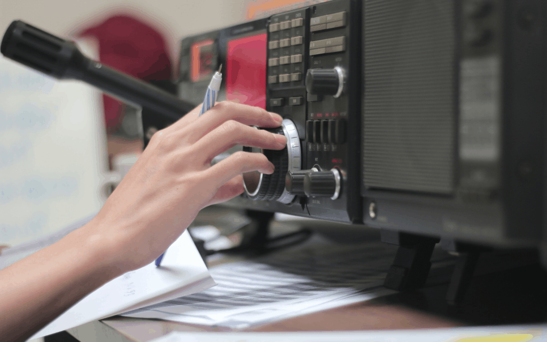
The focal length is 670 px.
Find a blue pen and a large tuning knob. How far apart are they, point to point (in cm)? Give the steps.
Blue pen: pixel (204, 108), depth ≈ 45.3 cm
Large tuning knob: pixel (281, 164), depth ≈ 46.5 cm
Difference across the image ≈ 6.4 cm
Depth difference = 46.5 - 45.3 = 1.2 cm
Distance = √(difference across the image² + depth difference²) = √(6.4² + 1.2²) = 6.5 cm
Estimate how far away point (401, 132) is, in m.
0.40
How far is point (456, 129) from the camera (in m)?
0.37
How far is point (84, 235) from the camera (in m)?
0.41
